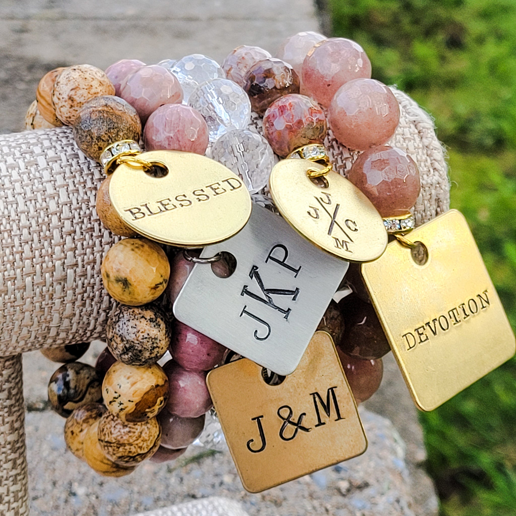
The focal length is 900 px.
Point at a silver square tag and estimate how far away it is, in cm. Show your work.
Pixel: (263, 293)
Edges: (201, 332), (325, 253)
Size in pixels = sqrt((325 - 201)**2 + (332 - 253)**2) = 147 px
Actual size ~ 2.6 cm
Depth = focal length * actual size / size in pixels = 900 * 2.6 / 147 = 15.9 cm
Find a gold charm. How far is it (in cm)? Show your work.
Pixel: (287, 416)
Edges: (223, 428), (355, 404)
Size in pixels = sqrt((355 - 223)**2 + (428 - 404)**2) = 134 px
Actual size ~ 2.4 cm
Depth = focal length * actual size / size in pixels = 900 * 2.4 / 134 = 16.1 cm
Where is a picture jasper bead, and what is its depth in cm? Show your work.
Pixel: (105, 124)
Edges: (74, 138), (135, 110)
Size in pixels = sqrt((135 - 74)**2 + (138 - 110)**2) = 67 px
Actual size ~ 1.2 cm
Depth = focal length * actual size / size in pixels = 900 * 1.2 / 67 = 16.1 cm
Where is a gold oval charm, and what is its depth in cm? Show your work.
Pixel: (180, 199)
Edges: (109, 189), (250, 209)
Size in pixels = sqrt((250 - 109)**2 + (209 - 189)**2) = 142 px
Actual size ~ 2.3 cm
Depth = focal length * actual size / size in pixels = 900 * 2.3 / 142 = 14.6 cm
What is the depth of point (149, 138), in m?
0.162
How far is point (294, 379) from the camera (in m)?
0.166
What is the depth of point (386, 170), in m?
0.163
